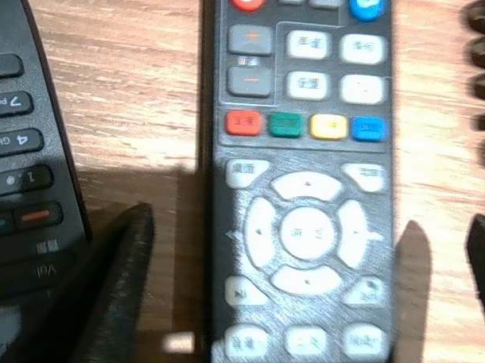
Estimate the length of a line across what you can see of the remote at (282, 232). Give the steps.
Real span ~ 4.3 cm
Edge pixels: (209, 233), (392, 232)
Span in pixels = sqrt((392 - 209)**2 + (233 - 232)**2) = 183 px
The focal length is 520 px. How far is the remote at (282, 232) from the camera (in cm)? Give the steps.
Depth = focal length * real span / span in pixels = 520 * 4.3 / 183 = 12.2 cm
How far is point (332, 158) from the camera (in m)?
0.122
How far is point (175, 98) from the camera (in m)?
0.134
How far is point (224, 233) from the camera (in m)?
0.117
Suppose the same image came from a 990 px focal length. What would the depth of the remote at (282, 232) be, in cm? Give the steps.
Depth = focal length * real span / span in pixels = 990 * 4.3 / 183 = 23.3 cm
